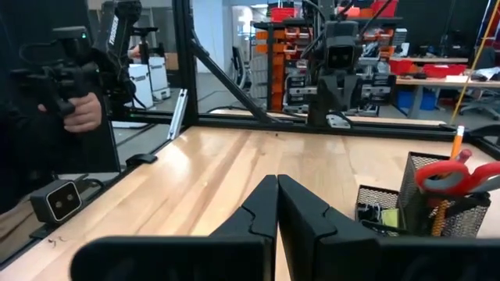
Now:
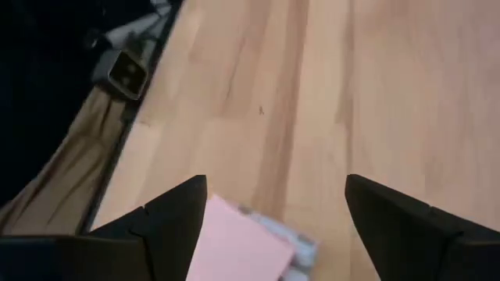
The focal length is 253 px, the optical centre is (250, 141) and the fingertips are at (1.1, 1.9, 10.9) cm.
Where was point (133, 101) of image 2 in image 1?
[54, 222]
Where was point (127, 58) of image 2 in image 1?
[72, 189]
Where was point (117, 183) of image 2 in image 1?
out of view
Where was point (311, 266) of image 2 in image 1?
out of view
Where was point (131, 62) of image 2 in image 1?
[73, 192]
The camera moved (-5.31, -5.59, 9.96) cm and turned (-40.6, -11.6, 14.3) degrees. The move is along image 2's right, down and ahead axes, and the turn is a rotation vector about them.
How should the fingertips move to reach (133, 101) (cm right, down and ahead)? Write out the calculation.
In image 1: (54, 222)
Lens distortion: small, but there's too little parallax to triangulate reliably
Depth ≈ 29.3 cm
Right of the camera ≈ -13.6 cm
Down from the camera ≈ -4.8 cm
Offset = (right, down, depth) - fingertips = (-13.6, -4.8, 29.3) - (1.1, 1.9, 10.9) = (-14.7, -6.7, 18.4) cm
Would closing now pinch that exact spot? no
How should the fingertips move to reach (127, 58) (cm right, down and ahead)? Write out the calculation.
In image 1: (72, 189)
Lens distortion: small, but there's too little parallax to triangulate reliably
Depth ≈ 28.1 cm
Right of the camera ≈ -13.8 cm
Down from the camera ≈ -9.3 cm
Offset = (right, down, depth) - fingertips = (-13.8, -9.3, 28.1) - (1.1, 1.9, 10.9) = (-14.9, -11.2, 17.2) cm
Would closing now pinch that exact spot? no
